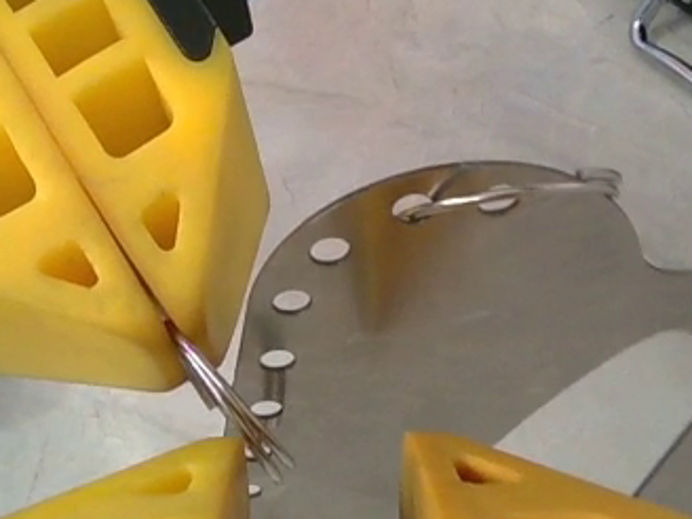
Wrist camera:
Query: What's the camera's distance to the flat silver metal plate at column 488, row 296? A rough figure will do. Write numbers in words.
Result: forty-two centimetres
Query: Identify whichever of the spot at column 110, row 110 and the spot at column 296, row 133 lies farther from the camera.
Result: the spot at column 296, row 133
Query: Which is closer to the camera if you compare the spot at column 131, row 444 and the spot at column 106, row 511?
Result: the spot at column 106, row 511
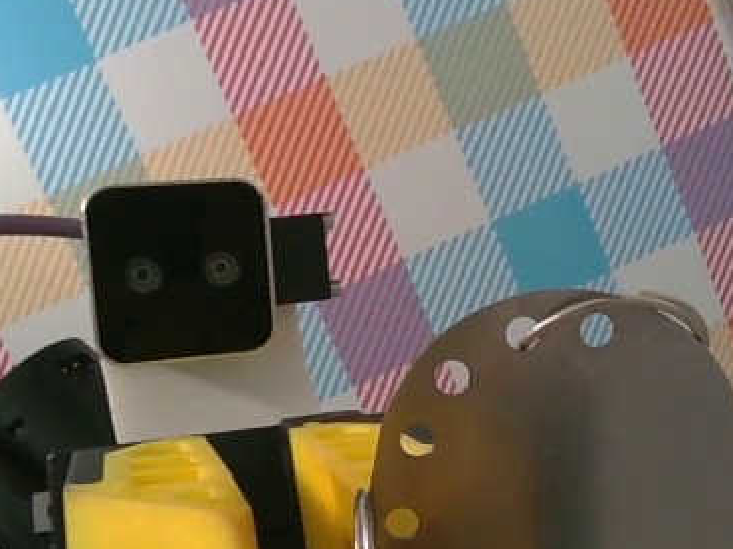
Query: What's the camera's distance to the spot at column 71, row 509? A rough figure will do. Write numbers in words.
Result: eleven centimetres
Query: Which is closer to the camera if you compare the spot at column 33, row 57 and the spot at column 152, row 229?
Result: the spot at column 152, row 229
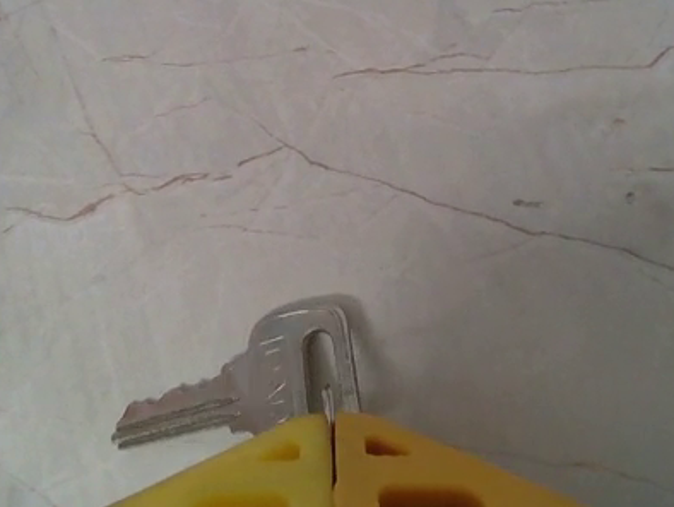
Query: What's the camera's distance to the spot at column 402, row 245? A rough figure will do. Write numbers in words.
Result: eleven centimetres
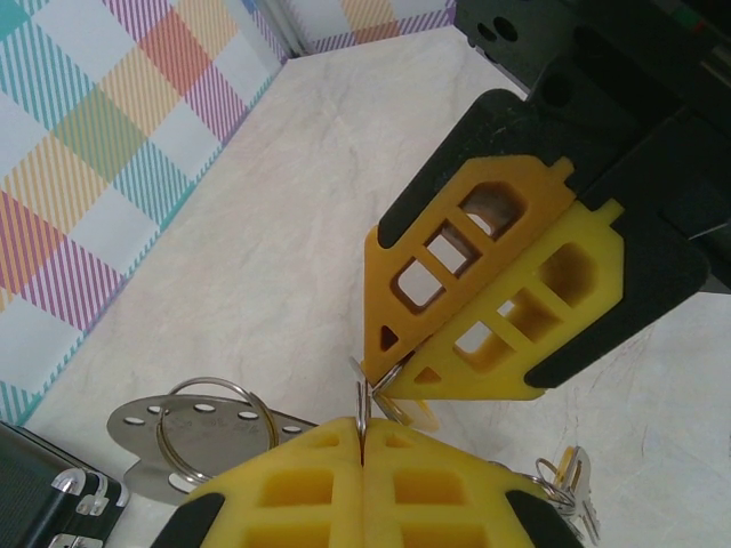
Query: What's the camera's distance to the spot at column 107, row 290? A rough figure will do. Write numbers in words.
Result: sixty centimetres
